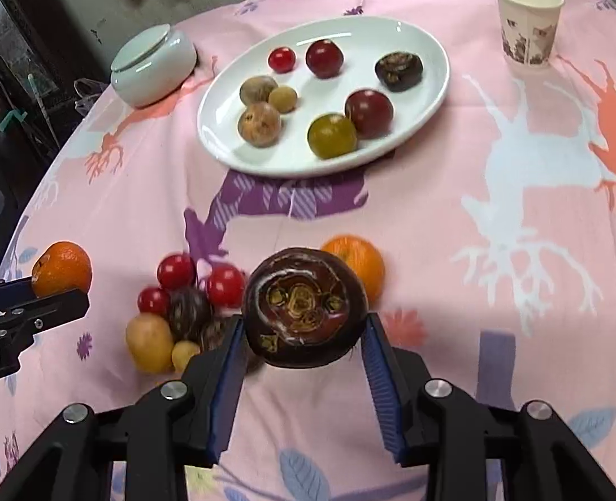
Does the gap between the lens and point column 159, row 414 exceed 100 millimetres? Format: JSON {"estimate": false}
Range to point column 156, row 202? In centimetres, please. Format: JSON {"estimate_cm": 33.3}
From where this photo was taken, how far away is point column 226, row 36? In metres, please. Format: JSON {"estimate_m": 0.460}
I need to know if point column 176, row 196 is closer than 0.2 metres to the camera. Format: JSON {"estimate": false}
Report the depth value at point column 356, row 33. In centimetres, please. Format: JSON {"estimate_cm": 34.9}
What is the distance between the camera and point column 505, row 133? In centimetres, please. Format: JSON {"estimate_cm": 24.5}
